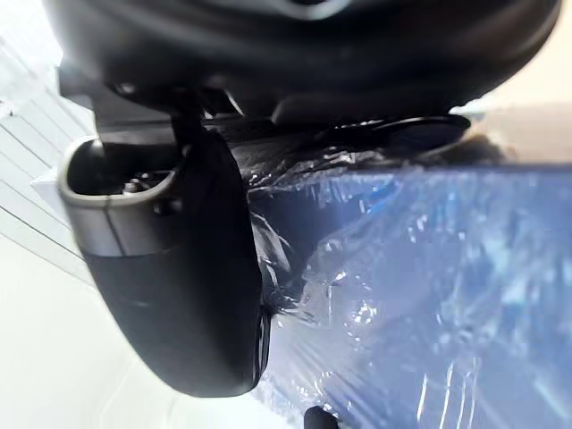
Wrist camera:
The range from the camera to the spot at [153, 272] is 47 mm.
The range from the camera to the spot at [391, 162] is 54 mm.
The range from the camera to the spot at [79, 212] is 41 mm.
The range from the camera to the spot at [116, 200] is 40 mm.
The range from the camera to the spot at [231, 391] is 69 mm.
The range from the camera to the spot at [105, 160] is 45 mm.
